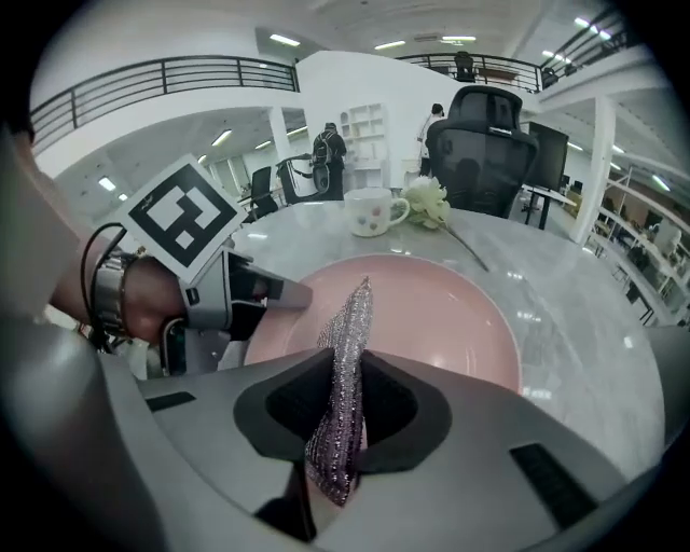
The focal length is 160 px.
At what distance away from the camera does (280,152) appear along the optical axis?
3099 millimetres

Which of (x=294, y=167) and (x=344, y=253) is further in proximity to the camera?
(x=294, y=167)

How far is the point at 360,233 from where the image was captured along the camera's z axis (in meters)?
0.349

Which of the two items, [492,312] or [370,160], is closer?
[492,312]

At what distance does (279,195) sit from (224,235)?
4170mm

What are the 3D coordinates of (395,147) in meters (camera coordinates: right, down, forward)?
(0.955, -2.440, 2.732)

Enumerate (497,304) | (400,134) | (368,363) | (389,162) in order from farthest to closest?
1. (389,162)
2. (400,134)
3. (497,304)
4. (368,363)

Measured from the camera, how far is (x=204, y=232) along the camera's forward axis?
0.268 feet

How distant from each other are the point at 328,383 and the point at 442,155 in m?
0.769

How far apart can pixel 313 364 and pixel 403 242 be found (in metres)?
0.294

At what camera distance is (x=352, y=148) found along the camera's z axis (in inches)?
121.65

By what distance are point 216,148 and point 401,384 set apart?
6.242 m

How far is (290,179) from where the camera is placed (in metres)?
3.048

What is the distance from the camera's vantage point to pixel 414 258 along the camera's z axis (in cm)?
21.6

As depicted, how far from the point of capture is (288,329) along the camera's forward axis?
0.177 metres

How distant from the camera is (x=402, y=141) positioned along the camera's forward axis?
8.552ft

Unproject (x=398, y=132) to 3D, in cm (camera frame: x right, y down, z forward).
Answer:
(99.0, -266.1, 252.4)

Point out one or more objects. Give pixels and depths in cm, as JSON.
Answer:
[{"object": "scrubber", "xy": [348, 346], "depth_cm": 10.0}]
